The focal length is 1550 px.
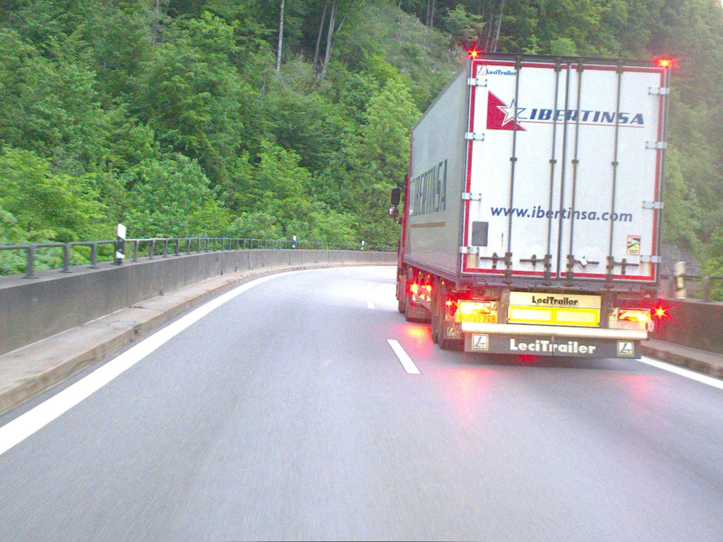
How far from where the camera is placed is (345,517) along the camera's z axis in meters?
8.63

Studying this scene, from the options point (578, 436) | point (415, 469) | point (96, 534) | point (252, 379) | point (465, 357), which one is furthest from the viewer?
point (465, 357)

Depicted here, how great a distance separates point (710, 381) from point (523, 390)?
3256 millimetres

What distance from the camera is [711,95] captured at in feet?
61.3

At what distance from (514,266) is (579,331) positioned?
1174 millimetres

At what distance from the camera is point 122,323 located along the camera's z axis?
2229 cm

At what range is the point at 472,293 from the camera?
742 inches

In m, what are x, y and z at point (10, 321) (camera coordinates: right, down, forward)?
(-3.55, 0.51, 15.61)

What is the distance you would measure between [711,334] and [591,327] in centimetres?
494

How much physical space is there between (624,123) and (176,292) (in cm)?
1451

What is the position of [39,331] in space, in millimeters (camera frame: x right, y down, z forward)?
(-3577, 671, 17180)

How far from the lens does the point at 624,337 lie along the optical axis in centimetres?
1880

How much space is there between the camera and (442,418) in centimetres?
1375

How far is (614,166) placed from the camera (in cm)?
1866

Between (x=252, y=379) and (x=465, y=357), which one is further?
(x=465, y=357)

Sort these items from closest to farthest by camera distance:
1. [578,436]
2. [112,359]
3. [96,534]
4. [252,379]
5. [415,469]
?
1. [96,534]
2. [415,469]
3. [578,436]
4. [252,379]
5. [112,359]

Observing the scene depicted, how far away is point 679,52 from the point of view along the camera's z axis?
18483mm

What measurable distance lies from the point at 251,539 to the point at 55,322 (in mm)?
10555

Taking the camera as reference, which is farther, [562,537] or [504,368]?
[504,368]

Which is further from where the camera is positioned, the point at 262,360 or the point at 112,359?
the point at 262,360

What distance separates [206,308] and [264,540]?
22058 mm

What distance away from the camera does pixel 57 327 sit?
59.5 ft

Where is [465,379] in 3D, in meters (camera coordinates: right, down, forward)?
(1.20, 1.25, 18.01)
